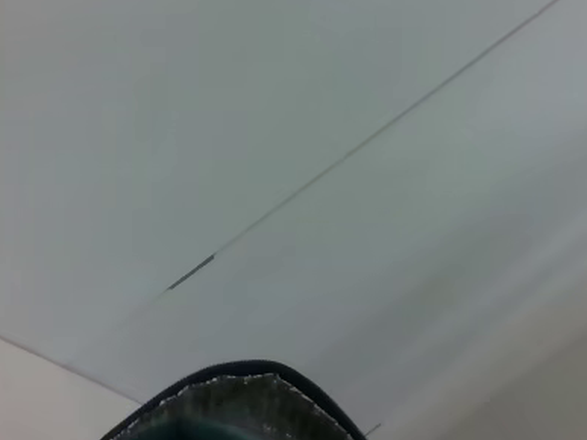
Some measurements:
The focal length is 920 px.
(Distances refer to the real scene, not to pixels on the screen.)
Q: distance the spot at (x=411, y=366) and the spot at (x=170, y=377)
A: around 507 mm
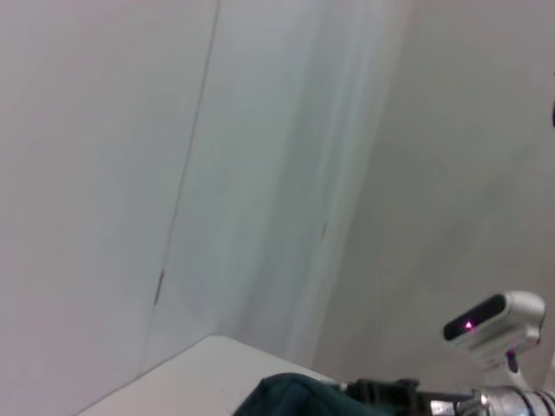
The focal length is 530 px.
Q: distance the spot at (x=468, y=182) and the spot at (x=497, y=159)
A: around 109 mm
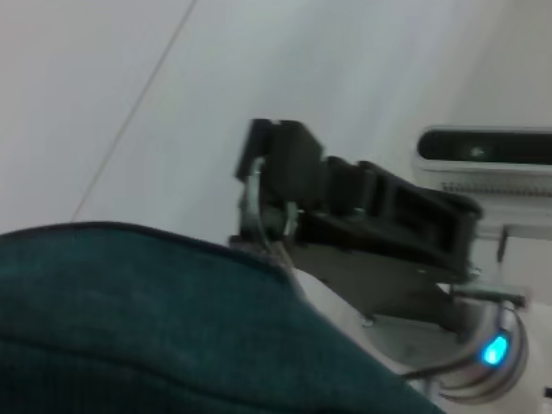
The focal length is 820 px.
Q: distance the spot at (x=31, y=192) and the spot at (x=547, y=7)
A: around 1501 mm
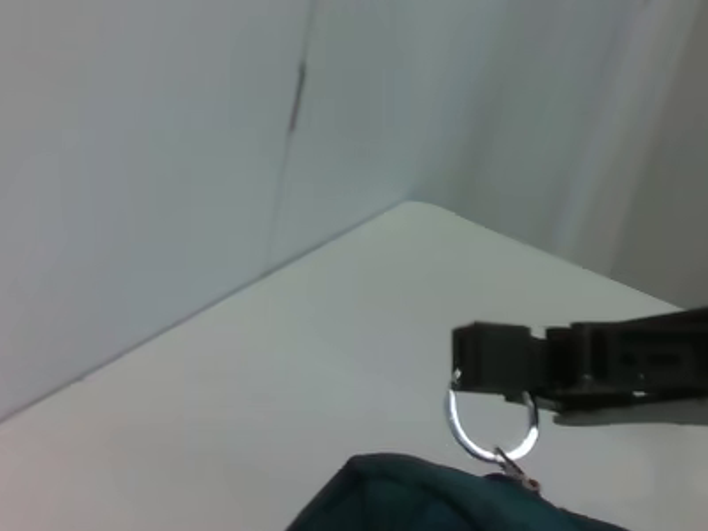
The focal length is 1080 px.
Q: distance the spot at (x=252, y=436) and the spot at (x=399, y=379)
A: around 113 mm
